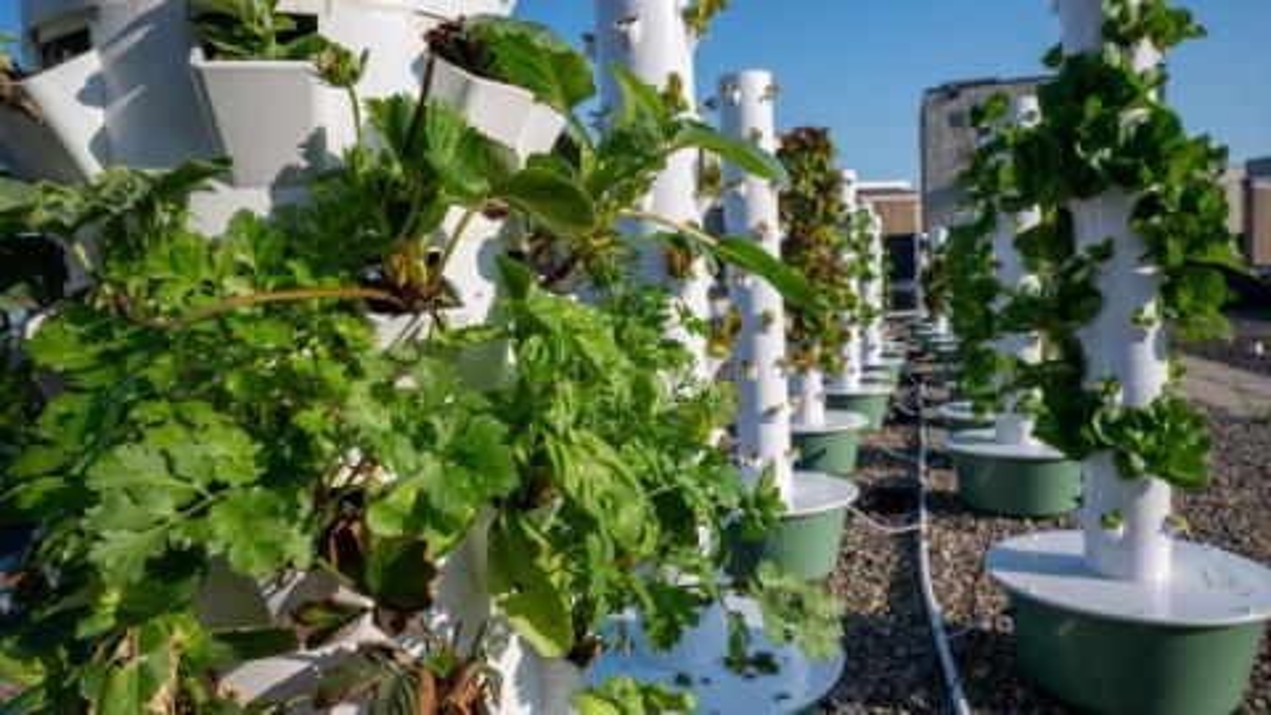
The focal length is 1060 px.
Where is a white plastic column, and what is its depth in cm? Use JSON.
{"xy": [755, 292], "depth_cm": 440.1}
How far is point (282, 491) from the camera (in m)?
1.515
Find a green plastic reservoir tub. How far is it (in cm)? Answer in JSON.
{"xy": [800, 530], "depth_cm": 432.5}
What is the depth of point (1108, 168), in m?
3.276
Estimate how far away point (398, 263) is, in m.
1.614
